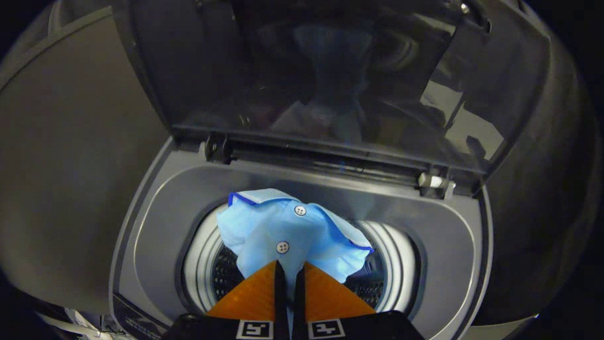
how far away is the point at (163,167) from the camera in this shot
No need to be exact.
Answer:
About 0.25m
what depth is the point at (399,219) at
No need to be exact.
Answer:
About 0.23m
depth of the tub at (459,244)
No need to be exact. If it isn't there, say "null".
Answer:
About 0.17m
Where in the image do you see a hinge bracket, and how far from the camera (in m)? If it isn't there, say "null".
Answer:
(436,181), 0.20m
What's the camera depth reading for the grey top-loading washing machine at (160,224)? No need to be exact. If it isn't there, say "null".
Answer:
About 0.20m
